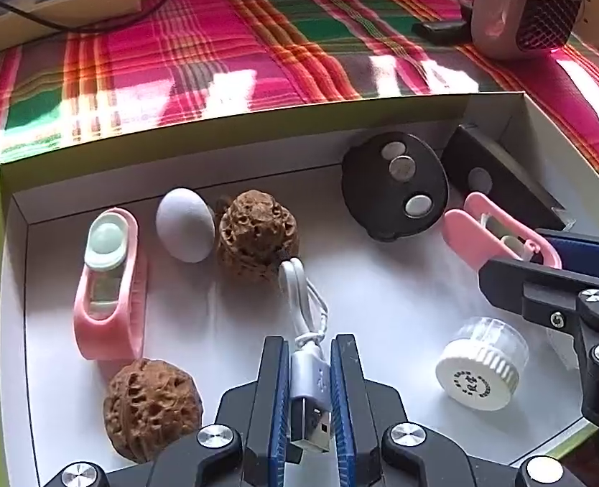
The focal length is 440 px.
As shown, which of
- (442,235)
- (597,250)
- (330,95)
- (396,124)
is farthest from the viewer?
(330,95)

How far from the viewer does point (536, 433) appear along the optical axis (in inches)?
5.12

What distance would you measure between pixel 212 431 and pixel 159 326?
0.228ft

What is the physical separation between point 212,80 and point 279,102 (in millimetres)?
40

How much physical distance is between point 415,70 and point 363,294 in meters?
0.171

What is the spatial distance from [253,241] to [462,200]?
4.14 inches

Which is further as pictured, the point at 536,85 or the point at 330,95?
the point at 536,85

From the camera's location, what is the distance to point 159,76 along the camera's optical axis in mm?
225

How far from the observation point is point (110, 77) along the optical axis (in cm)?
22.4

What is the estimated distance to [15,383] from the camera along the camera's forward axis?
11.4 cm

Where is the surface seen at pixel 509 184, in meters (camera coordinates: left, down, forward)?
(-0.087, -0.024, 0.168)

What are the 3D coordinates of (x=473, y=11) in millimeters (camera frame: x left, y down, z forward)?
(-126, -168, 271)

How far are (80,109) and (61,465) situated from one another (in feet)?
0.570

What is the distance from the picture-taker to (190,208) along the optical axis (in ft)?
0.470

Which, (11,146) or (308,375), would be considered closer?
(308,375)

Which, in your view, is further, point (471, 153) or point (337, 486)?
point (471, 153)

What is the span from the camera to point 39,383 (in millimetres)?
123

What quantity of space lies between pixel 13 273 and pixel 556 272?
183 millimetres

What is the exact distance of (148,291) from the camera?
0.150 metres

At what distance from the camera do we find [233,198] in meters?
0.178

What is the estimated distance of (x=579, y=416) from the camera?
133 mm

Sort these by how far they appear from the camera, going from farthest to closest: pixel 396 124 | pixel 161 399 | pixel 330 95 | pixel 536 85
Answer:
1. pixel 536 85
2. pixel 330 95
3. pixel 396 124
4. pixel 161 399

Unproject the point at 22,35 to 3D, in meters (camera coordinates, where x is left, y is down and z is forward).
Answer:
(0.202, -0.150, 0.249)
